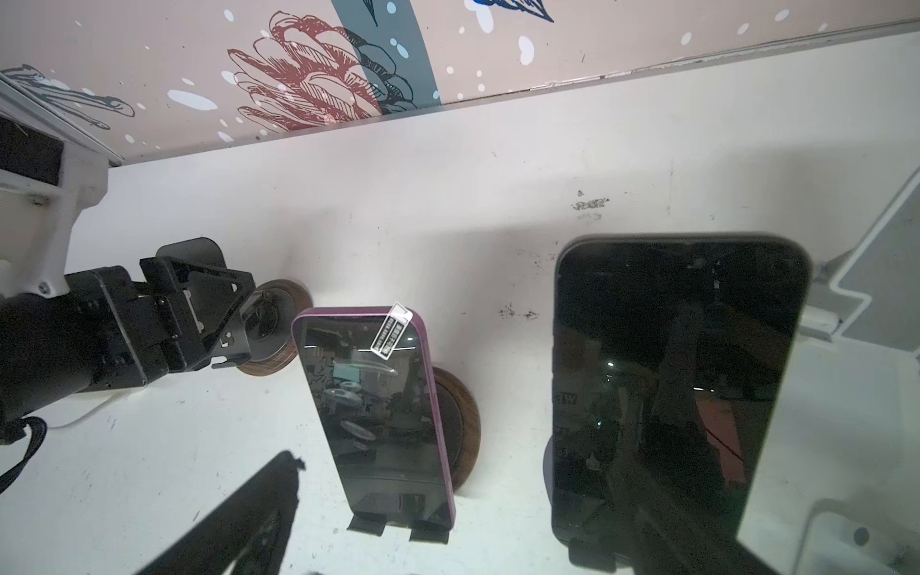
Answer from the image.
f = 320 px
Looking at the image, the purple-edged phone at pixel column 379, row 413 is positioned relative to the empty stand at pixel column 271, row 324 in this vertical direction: down.
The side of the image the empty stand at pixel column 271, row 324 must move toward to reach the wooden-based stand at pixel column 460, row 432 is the right.
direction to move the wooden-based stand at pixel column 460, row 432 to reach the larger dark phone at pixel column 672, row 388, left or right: right
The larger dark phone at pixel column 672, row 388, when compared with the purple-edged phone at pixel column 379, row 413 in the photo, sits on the right.
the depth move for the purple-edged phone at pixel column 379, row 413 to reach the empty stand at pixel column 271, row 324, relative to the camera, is farther
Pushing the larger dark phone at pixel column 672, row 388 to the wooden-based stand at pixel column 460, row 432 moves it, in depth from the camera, farther
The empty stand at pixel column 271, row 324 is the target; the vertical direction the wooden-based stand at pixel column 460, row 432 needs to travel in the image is up.
